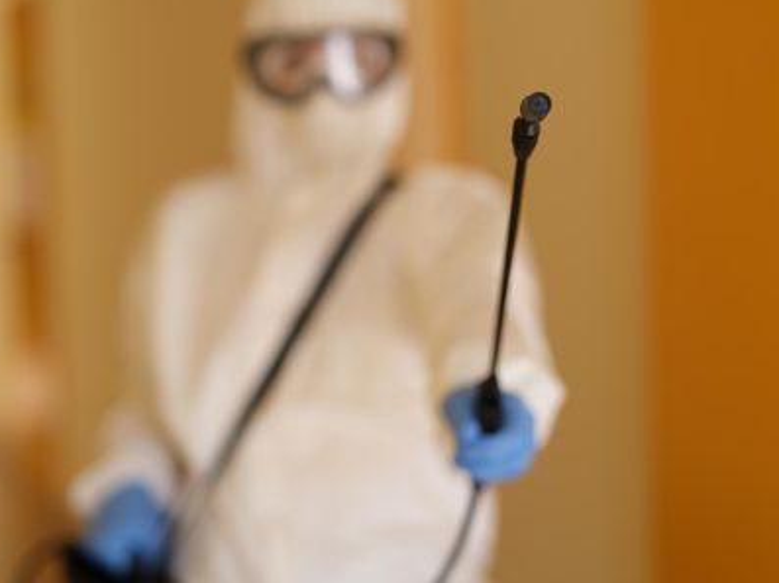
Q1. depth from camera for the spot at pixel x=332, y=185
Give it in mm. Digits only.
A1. 2281

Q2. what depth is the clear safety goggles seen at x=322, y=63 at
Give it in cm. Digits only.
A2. 231.7

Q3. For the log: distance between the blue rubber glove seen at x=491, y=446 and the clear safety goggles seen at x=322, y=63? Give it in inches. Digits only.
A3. 26.7

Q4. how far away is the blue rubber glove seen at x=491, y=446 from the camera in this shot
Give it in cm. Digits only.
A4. 178.2

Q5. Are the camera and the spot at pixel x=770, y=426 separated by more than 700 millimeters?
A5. yes

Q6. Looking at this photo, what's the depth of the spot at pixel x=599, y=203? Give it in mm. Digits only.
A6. 1635

